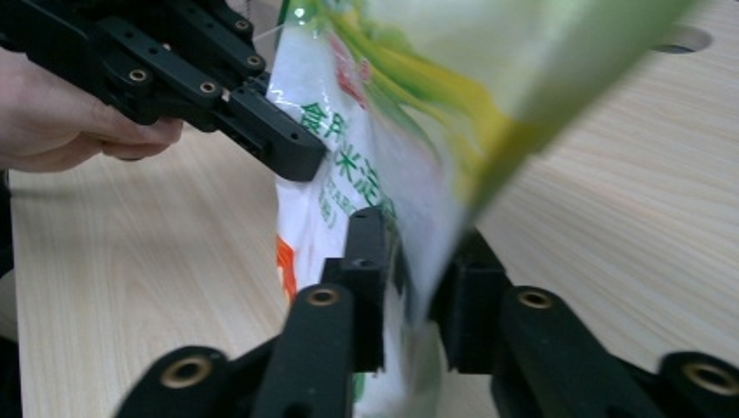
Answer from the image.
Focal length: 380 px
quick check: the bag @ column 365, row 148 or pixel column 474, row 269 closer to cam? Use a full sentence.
Checking the bag @ column 365, row 148 against pixel column 474, row 269, the one with less depth is pixel column 474, row 269.
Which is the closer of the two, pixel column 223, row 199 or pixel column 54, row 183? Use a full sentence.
Comparing pixel column 223, row 199 and pixel column 54, row 183, the smaller distance from the camera belongs to pixel column 223, row 199.
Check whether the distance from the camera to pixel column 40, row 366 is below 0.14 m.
No.
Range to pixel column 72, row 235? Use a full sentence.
In this image, the depth of pixel column 72, row 235 is roughly 0.294 m.
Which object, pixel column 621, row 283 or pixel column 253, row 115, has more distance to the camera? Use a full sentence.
Between pixel column 621, row 283 and pixel column 253, row 115, the greater distance from the camera belongs to pixel column 621, row 283.
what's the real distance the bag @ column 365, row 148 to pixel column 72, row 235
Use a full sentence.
The vector from the bag @ column 365, row 148 to pixel column 72, row 235 has a length of 0.293 m.
